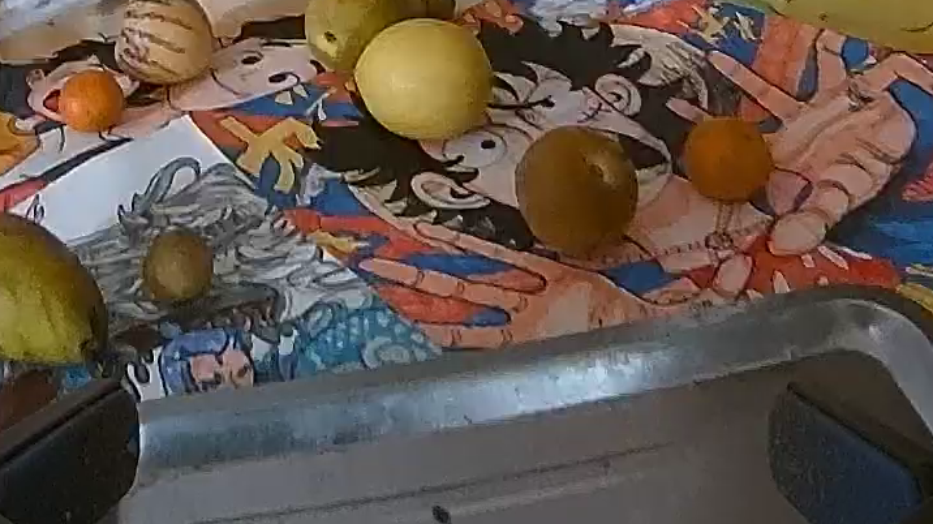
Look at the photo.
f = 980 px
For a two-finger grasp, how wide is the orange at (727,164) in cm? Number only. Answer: 3.8
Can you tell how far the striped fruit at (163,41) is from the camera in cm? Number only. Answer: 48.0
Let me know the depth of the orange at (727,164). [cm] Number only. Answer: 39.6
